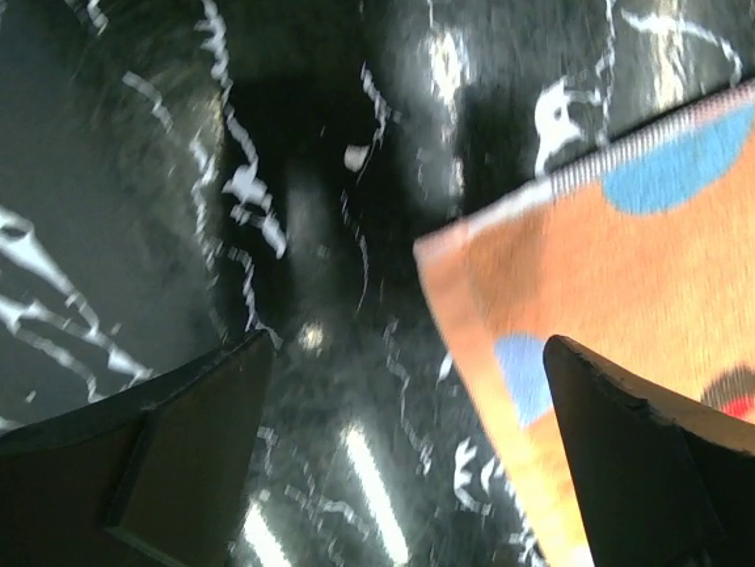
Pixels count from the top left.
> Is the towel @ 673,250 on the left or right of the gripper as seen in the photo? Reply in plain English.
In this image, the towel @ 673,250 sits on the gripper's right.
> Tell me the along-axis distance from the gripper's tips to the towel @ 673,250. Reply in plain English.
The approach-axis offset between the TCP and the towel @ 673,250 is 3.0 centimeters.
